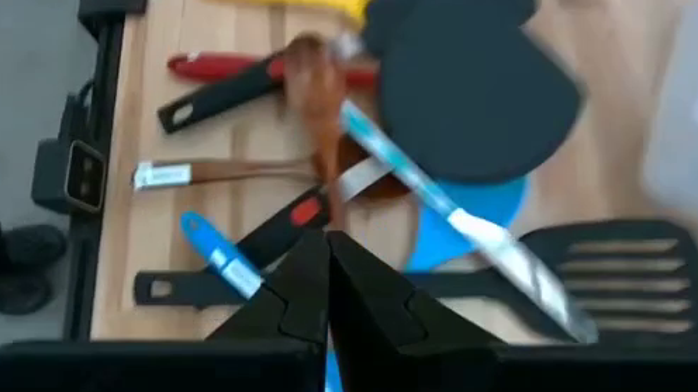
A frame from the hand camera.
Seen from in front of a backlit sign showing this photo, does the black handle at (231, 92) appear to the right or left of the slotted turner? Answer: left
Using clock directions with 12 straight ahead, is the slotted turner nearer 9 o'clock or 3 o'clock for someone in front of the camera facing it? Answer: 9 o'clock
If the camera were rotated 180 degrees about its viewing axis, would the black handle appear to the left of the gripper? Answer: no
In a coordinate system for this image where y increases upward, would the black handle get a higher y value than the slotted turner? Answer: yes
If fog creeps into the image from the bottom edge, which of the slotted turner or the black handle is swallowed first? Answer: the slotted turner
